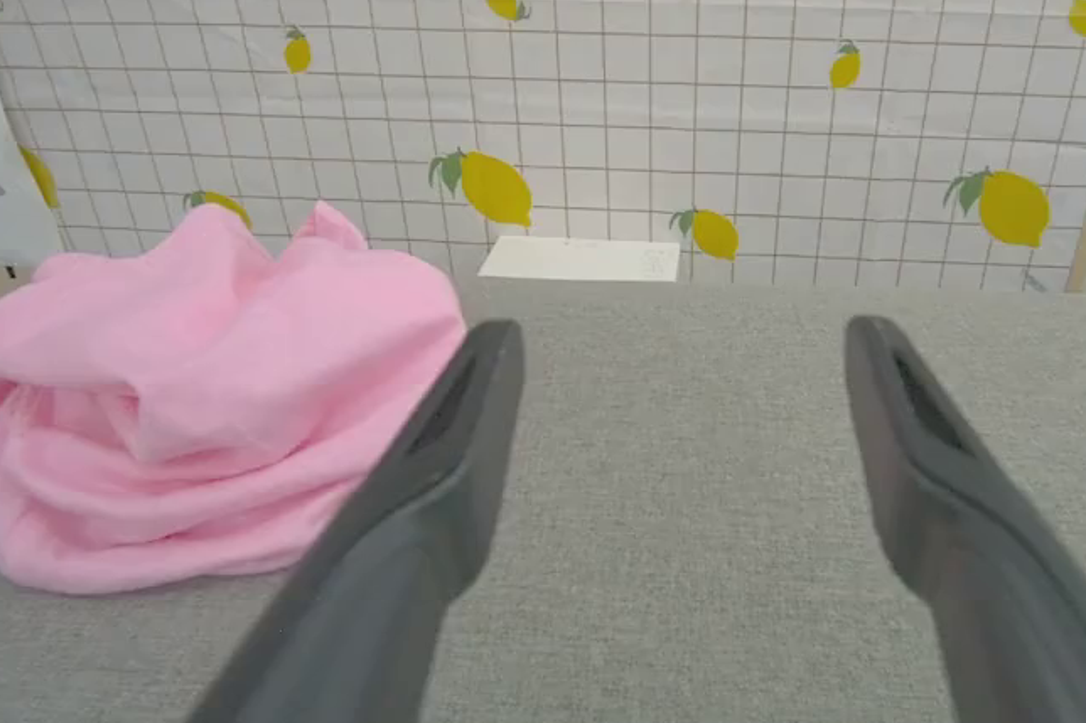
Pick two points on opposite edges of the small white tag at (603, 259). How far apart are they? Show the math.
Actual size ≈ 21.8 cm
Edges: (490, 255), (677, 262)
Size in the image = √((677 − 490)² + (262 − 255)²) = 187 px
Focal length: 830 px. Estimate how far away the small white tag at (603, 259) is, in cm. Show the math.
Distance from the camera = focal length × actual size ÷ size in the image = 830 × 21.8 ÷ 187 = 96.8 cm
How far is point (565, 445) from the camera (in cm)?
32.9
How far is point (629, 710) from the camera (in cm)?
22.9
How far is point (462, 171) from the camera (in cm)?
96.2
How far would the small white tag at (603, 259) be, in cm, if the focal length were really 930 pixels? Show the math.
Distance from the camera = focal length × actual size ÷ size in the image = 930 × 21.8 ÷ 187 = 108.4 cm
